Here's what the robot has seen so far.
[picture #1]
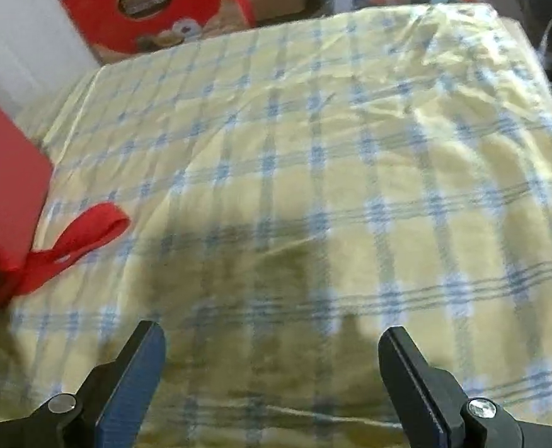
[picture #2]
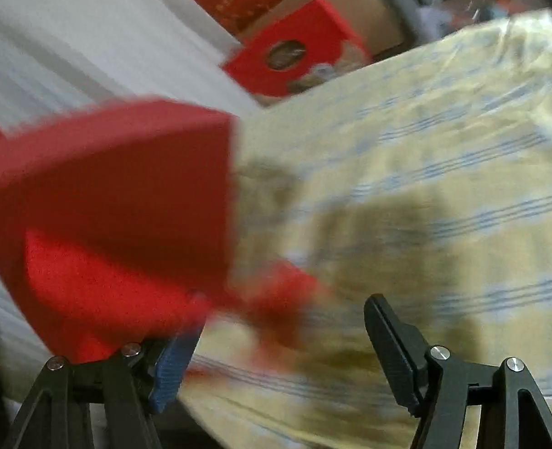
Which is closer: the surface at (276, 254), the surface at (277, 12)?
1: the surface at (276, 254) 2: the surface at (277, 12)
1: the surface at (276, 254)
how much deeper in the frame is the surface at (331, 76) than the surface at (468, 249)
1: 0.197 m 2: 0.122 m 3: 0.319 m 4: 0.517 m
4: 0.517 m
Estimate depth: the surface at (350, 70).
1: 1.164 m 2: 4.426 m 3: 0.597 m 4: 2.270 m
3: 0.597 m
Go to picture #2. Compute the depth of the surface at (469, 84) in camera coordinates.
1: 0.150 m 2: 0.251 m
1: 0.150 m
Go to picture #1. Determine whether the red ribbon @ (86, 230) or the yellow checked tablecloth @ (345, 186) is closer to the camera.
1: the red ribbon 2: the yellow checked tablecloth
2: the yellow checked tablecloth
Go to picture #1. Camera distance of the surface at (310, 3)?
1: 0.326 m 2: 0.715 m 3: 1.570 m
2: 0.715 m
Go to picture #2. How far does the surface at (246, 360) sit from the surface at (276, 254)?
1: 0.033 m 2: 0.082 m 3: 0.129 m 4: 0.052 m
2: 0.082 m
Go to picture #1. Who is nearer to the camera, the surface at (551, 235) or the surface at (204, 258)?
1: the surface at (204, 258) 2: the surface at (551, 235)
2: the surface at (551, 235)
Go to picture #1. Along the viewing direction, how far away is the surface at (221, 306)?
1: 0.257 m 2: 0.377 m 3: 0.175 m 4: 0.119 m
3: 0.175 m
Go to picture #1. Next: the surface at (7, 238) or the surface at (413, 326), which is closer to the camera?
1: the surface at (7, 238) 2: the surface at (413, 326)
2: the surface at (413, 326)
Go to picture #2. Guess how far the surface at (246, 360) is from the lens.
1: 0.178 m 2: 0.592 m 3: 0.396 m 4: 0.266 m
1: 0.178 m
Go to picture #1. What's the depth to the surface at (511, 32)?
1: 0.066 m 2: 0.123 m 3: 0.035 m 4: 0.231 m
4: 0.231 m
